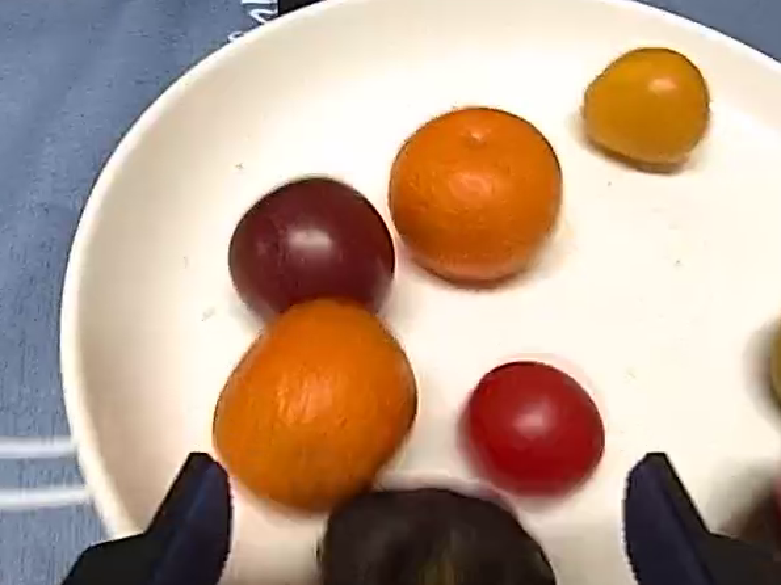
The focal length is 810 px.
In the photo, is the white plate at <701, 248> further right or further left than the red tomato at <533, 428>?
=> Right
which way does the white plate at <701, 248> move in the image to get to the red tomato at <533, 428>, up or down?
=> Down
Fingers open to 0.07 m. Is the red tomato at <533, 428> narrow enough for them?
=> Yep
